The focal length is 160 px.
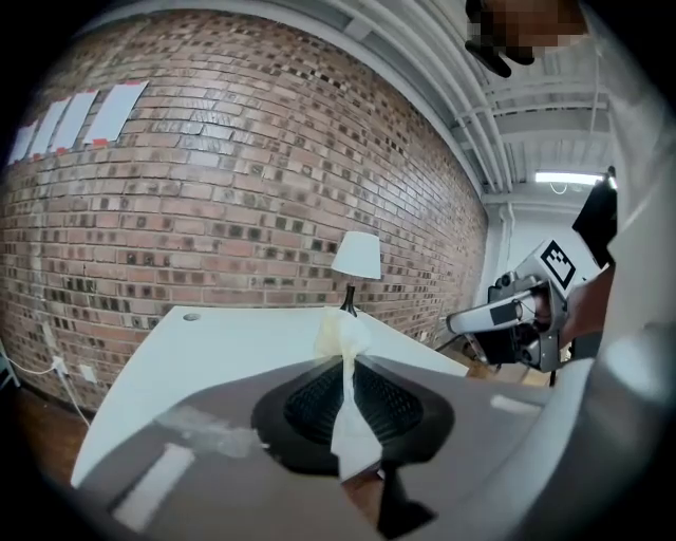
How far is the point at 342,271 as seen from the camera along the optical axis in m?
0.602

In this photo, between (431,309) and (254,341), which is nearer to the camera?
(254,341)

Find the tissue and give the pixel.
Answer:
[345, 393]

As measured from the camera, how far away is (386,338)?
1.728ft

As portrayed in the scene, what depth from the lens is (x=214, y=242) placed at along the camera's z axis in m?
0.470

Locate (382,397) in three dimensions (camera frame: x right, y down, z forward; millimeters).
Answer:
(23, 68, 75)

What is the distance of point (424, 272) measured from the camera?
1199 millimetres

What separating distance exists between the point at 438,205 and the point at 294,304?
1373 mm

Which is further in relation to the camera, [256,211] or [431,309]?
[431,309]

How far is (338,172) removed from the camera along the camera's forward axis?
2.191 feet

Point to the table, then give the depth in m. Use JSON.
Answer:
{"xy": [212, 339], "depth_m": 0.328}

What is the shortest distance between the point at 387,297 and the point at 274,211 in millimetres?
802

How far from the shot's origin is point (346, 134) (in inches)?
25.42

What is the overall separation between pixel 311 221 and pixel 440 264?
50.19 inches

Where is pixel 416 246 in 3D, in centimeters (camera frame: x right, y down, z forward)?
(54.2, -21.2, 108.5)

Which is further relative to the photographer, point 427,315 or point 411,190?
point 427,315

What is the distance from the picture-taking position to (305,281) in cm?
68.8

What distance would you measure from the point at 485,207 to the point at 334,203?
2.975 m

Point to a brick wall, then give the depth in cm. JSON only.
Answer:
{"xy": [212, 190], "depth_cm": 42.8}

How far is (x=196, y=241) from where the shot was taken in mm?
434
